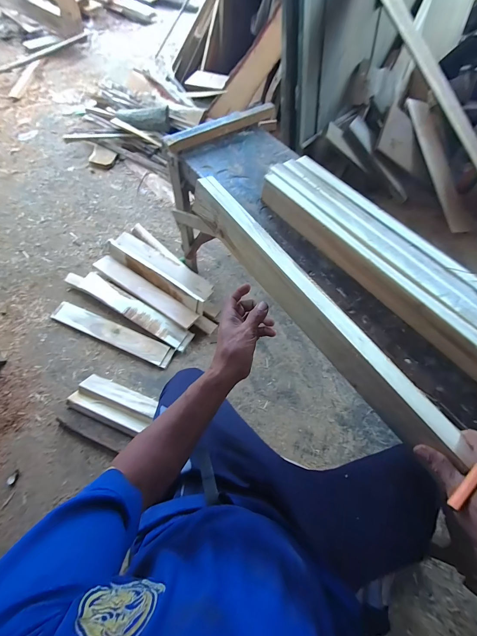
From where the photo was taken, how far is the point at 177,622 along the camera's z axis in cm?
22.0

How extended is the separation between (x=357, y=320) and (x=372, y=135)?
1180 millimetres

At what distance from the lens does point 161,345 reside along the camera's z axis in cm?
93.2

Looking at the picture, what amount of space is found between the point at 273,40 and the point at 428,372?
1.51 meters

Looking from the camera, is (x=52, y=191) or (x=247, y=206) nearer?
(x=247, y=206)

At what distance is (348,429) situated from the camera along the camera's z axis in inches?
33.07

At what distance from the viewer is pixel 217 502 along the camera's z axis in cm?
46.1

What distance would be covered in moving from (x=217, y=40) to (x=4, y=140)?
121.6 cm

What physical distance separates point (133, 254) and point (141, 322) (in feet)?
0.90

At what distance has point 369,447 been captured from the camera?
2.671 ft

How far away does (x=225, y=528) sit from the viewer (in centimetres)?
39.3

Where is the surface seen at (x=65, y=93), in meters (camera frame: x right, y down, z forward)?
(-1.039, -1.349, 1.678)

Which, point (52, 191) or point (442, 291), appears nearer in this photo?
point (442, 291)

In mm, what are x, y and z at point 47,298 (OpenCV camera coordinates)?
(-718, -72, 1039)

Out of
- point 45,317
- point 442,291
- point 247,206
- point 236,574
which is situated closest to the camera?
point 236,574

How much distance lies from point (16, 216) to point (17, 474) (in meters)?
1.04

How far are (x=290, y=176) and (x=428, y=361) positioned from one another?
44.5cm

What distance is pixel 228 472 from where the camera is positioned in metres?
0.54

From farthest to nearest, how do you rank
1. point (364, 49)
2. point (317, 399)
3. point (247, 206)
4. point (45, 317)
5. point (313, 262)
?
point (364, 49)
point (45, 317)
point (317, 399)
point (247, 206)
point (313, 262)

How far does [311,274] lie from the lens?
532 mm

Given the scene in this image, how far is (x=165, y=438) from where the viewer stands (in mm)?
375

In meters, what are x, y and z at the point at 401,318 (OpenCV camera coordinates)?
(0.293, 0.001, 0.487)

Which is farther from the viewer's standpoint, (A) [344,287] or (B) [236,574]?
(A) [344,287]
